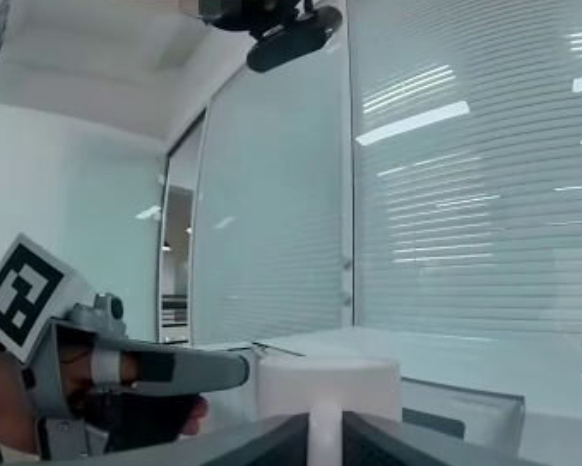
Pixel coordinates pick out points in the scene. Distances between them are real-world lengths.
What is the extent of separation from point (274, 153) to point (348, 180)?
51.2 cm

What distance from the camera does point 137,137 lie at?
2.618 metres

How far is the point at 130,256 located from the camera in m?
2.418

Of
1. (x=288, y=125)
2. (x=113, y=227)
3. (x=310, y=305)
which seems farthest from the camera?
(x=113, y=227)

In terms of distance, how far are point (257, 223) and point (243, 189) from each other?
9.35 inches

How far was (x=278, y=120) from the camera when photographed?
3.926 ft

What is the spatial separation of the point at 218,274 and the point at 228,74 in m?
1.403

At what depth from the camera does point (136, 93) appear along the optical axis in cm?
275.1

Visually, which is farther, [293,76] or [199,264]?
[199,264]

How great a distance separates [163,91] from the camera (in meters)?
2.945

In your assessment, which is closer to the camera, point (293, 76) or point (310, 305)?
point (310, 305)

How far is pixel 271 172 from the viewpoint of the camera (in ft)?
3.766

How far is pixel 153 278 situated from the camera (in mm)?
2509

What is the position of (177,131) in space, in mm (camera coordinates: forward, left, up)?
(2517, 1116, 1017)

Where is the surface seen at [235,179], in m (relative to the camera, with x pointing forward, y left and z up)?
(1.396, 0.292, 0.286)

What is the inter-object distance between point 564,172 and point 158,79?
3735 millimetres

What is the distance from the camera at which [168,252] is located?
8.853 ft

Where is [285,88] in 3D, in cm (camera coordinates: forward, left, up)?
(122.4, 4.3, 69.5)

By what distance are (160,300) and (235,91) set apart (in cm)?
201.1

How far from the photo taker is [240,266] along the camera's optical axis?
1.211 metres

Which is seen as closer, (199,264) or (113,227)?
(199,264)

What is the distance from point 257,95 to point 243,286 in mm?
1030

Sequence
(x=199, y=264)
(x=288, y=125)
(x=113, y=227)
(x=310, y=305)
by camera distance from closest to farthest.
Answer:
(x=310, y=305)
(x=288, y=125)
(x=199, y=264)
(x=113, y=227)
